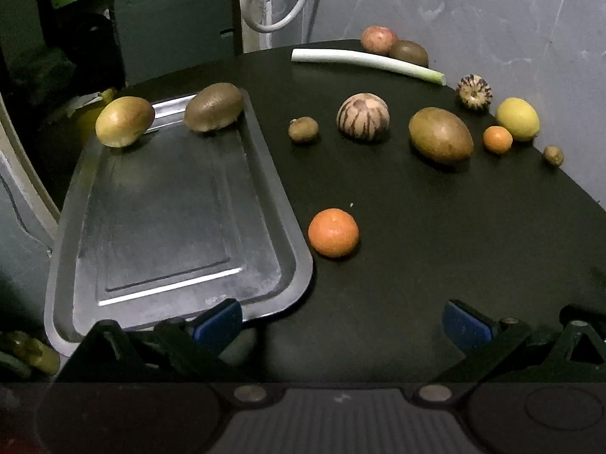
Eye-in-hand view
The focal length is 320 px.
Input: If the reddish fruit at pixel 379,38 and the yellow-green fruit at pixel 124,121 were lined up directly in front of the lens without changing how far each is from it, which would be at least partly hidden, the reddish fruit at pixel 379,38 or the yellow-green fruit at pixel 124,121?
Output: The reddish fruit.
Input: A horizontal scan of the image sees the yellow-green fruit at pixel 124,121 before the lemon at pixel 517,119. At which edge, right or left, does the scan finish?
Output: Right.
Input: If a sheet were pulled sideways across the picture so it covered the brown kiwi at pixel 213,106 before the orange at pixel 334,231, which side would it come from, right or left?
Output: Left.
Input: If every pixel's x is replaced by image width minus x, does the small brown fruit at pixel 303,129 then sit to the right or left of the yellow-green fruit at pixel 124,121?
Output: Left.
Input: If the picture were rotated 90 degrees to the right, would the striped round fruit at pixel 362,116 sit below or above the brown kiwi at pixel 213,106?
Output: Below.
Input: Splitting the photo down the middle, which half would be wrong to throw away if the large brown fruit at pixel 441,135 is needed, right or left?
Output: Right.
